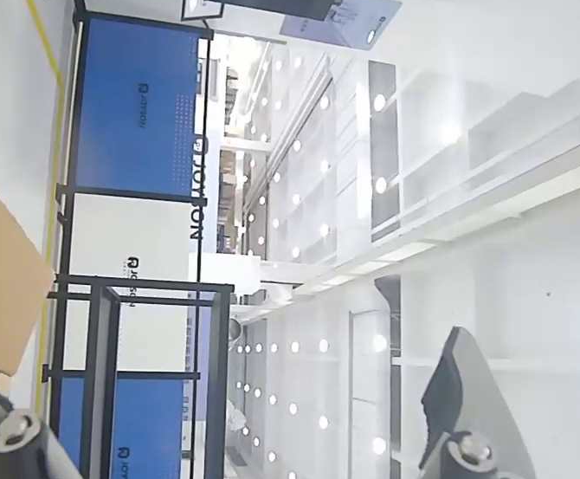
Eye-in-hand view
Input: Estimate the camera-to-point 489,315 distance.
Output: approx. 4.54 m
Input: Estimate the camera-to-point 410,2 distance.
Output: approx. 3.35 m
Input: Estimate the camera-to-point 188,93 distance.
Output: approx. 3.54 m
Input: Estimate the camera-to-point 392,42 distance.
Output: approx. 3.69 m
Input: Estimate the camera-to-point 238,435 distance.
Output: approx. 6.43 m
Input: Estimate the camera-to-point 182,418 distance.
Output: approx. 2.95 m
